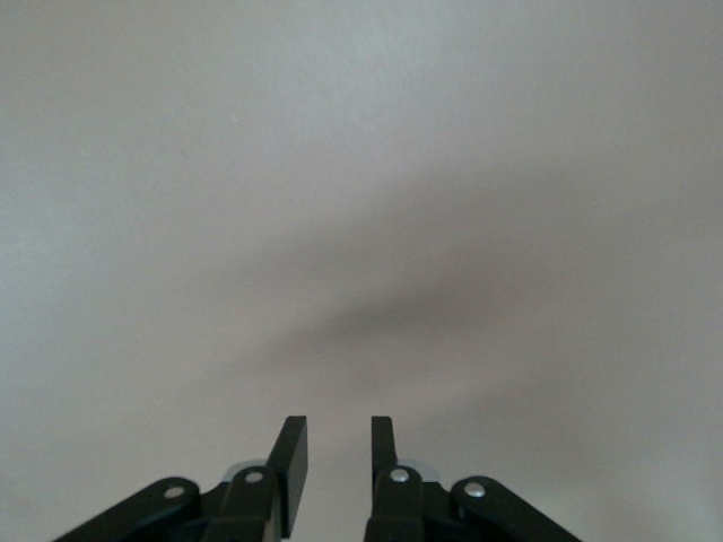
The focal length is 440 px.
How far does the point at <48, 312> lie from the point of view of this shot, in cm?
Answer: Approximately 33.0 centimeters.
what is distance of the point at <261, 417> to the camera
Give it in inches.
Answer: The point at <261, 417> sits about 14.1 inches away.
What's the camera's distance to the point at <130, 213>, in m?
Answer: Around 0.305 meters.
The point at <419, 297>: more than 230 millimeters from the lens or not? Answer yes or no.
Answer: Yes
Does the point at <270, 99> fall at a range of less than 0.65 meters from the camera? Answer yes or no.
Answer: Yes
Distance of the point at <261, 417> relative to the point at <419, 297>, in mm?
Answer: Approximately 164 millimeters.
